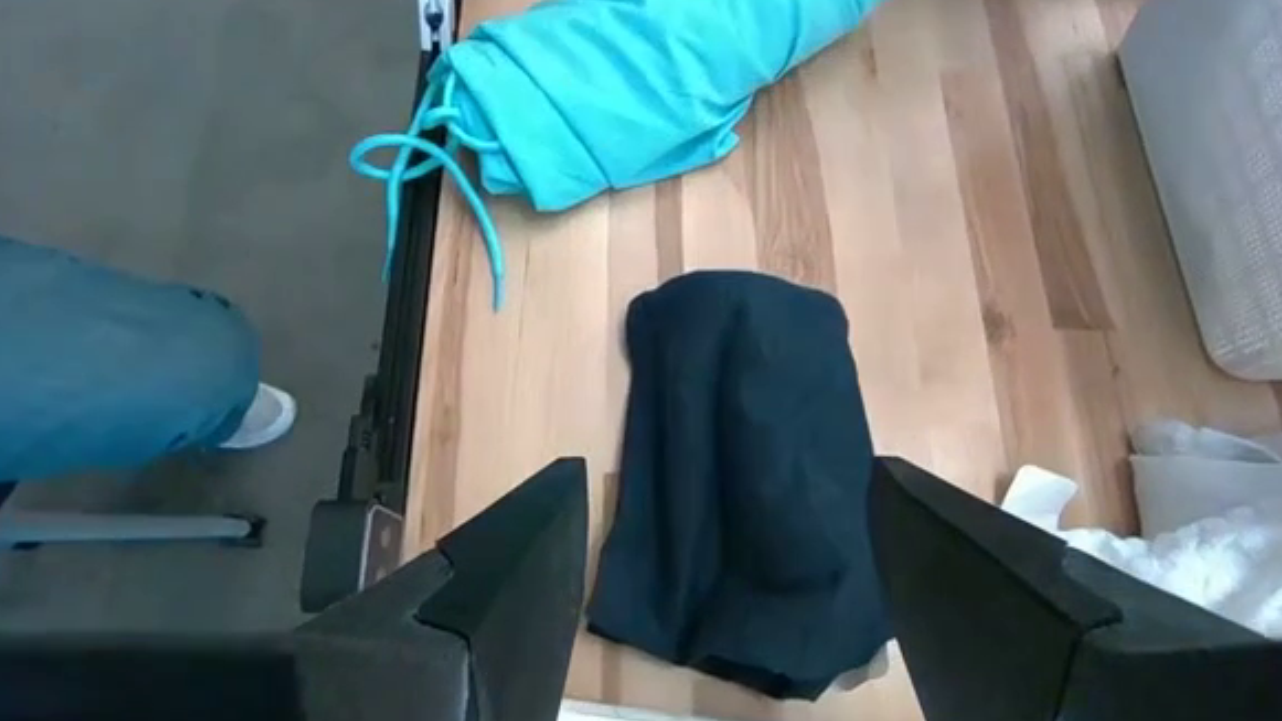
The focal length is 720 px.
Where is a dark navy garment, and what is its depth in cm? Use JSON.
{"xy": [738, 592], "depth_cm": 31.5}
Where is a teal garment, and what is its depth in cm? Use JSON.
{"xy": [594, 89], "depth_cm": 39.4}
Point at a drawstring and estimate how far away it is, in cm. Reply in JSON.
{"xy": [437, 113], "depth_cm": 38.3}
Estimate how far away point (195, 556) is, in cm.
115.0
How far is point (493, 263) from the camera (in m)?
0.403
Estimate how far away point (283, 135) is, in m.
1.404
